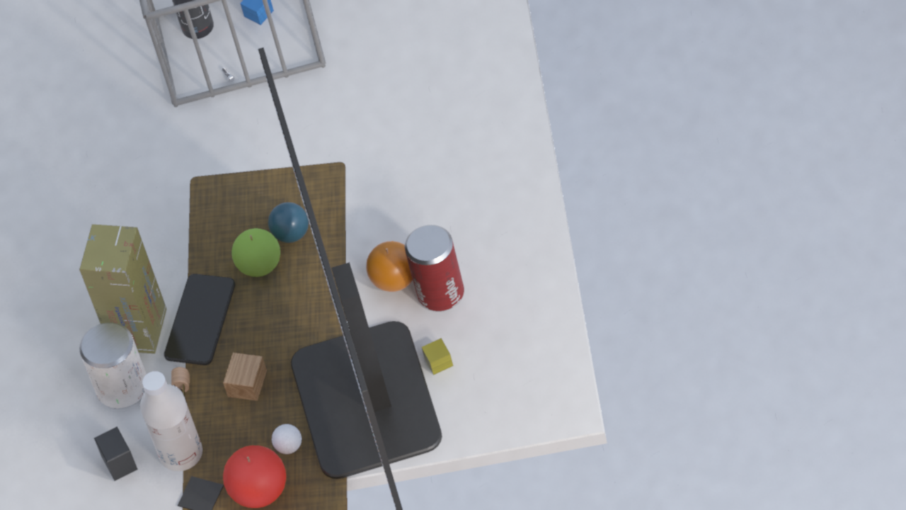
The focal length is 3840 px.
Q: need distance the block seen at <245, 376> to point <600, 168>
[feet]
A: about 4.6 ft
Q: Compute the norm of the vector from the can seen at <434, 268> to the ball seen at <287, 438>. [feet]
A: about 1.0 ft
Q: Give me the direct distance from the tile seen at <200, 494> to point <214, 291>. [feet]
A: about 1.1 ft
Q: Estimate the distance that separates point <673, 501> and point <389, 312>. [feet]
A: about 3.1 ft
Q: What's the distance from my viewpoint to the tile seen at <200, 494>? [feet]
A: about 16.9 ft
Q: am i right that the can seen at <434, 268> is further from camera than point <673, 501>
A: no
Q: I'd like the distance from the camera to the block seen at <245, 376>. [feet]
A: about 17.1 ft
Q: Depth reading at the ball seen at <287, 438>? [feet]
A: about 16.9 ft
